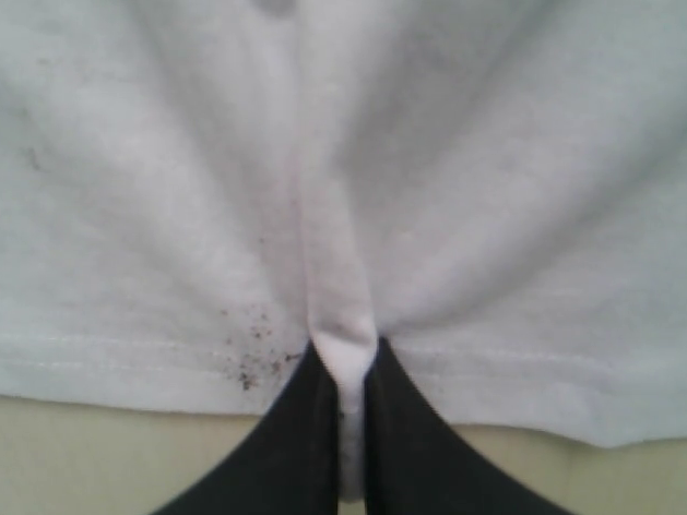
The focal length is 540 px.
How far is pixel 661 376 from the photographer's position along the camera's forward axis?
12.8 centimetres

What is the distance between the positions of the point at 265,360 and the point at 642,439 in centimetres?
9.3

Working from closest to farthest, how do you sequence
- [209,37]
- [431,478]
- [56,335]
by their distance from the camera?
1. [431,478]
2. [209,37]
3. [56,335]

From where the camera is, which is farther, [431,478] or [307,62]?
[307,62]

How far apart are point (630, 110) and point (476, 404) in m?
0.071

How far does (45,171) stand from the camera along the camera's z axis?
0.105 meters

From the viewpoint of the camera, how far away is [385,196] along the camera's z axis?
0.351ft

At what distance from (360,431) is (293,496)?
0.036 m

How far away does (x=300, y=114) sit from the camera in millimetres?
97

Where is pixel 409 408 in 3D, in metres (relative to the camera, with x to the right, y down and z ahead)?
(0.010, 0.024, 0.086)

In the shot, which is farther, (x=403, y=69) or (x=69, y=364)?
(x=69, y=364)

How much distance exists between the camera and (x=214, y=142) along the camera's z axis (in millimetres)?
103

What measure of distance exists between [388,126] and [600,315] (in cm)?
6.5

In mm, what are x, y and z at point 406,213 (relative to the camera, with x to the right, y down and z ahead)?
(13, -9, 109)

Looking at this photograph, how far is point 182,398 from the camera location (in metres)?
0.129

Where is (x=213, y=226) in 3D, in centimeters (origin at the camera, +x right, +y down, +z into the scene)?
(-2.7, -0.6, 11.0)

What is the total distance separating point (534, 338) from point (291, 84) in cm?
7.8

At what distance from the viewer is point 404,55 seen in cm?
9.2

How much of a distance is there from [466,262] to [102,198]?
7.5 cm

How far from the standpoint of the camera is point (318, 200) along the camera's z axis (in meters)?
0.105

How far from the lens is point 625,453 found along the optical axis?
0.467 ft

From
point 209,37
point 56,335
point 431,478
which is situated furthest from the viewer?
point 56,335

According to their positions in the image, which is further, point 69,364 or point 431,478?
point 69,364
